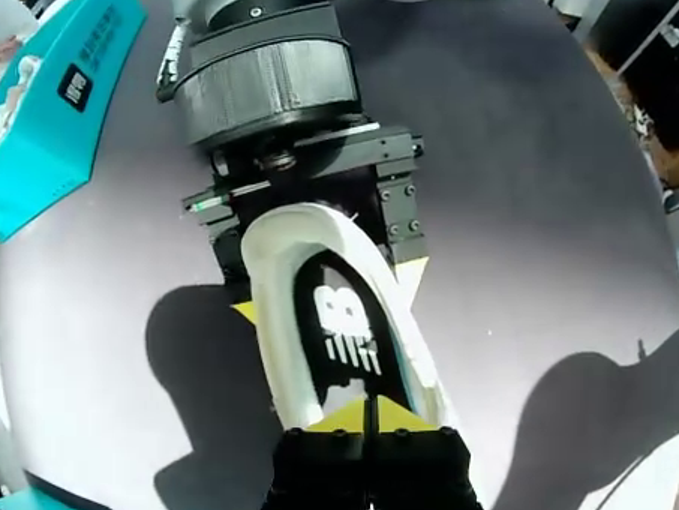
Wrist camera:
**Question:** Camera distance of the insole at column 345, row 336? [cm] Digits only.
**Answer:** 18.9

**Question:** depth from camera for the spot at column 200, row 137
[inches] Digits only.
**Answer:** 3.4

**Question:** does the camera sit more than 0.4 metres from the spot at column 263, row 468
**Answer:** Nope.

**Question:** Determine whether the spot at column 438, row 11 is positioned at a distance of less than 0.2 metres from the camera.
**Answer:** Nope.

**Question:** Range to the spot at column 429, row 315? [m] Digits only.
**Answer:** 0.218

